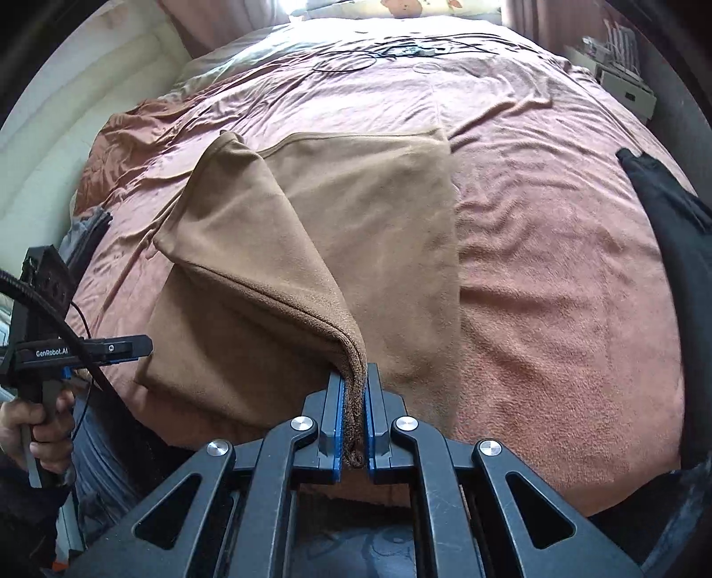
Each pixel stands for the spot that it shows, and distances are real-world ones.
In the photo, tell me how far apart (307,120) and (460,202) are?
0.987 feet

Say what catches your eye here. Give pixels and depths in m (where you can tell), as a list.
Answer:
- brown fleece garment (365, 231): 0.213 m
- bed (556, 275): 0.168 m
- padded headboard (89, 124)
- black garment (672, 249)

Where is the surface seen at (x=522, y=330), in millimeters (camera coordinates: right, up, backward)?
(110, -19, -160)

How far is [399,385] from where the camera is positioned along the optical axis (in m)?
0.154

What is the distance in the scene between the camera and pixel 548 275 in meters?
0.170

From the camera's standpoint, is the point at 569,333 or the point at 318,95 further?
the point at 318,95

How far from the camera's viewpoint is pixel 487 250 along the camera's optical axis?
19.1cm

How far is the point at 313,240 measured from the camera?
0.725ft

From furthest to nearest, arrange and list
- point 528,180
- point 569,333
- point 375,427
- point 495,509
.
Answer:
point 528,180, point 569,333, point 375,427, point 495,509

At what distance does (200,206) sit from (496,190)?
25.9 cm

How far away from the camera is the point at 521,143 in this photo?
23.5 centimetres

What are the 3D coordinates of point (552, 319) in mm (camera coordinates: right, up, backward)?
(134, -13, -156)

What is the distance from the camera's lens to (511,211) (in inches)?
7.89

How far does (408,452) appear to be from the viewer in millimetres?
73

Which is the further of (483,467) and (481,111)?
(481,111)

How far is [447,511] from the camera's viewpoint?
1.86 inches

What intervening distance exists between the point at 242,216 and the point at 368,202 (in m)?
0.102

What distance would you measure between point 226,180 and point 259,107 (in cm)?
43.4
